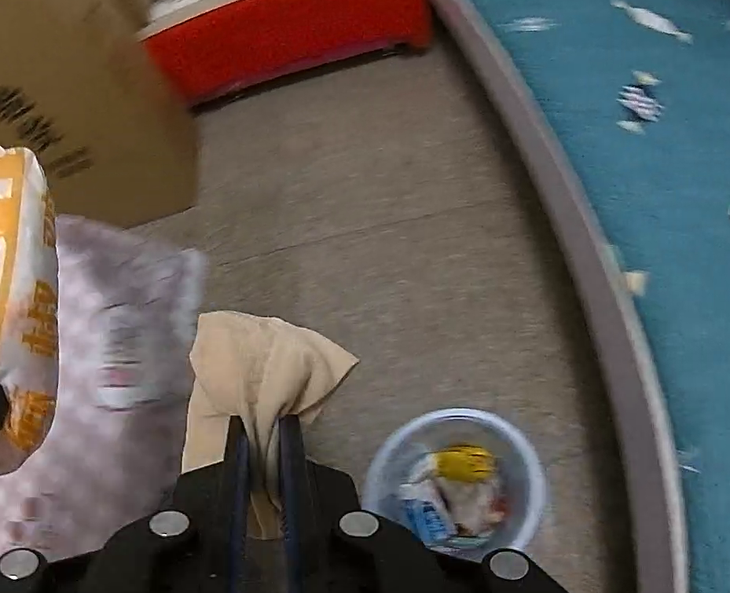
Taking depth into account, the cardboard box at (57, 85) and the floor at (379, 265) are 32.5 inches apart.
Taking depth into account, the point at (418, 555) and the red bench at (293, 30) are 54.5 inches apart.
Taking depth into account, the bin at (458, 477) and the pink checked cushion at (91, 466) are 26.1 inches apart.
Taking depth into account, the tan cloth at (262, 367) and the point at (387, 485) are 25.3 inches apart.
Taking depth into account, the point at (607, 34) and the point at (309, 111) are 34.6 inches apart.
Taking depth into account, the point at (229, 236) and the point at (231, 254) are 2.3 inches apart.
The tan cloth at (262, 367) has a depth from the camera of 4.8 inches.
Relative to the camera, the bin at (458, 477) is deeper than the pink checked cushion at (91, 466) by 21.1 inches.
